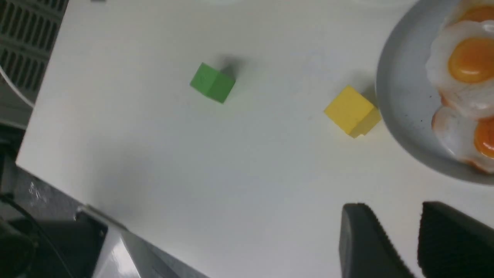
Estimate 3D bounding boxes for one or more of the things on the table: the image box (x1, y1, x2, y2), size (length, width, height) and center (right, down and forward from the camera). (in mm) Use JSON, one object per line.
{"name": "yellow block", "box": [324, 86, 381, 138], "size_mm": [39, 35, 35], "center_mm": [107, -23, 342]}
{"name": "green block", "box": [190, 63, 235, 103], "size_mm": [34, 29, 49], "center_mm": [-39, -69, 450]}

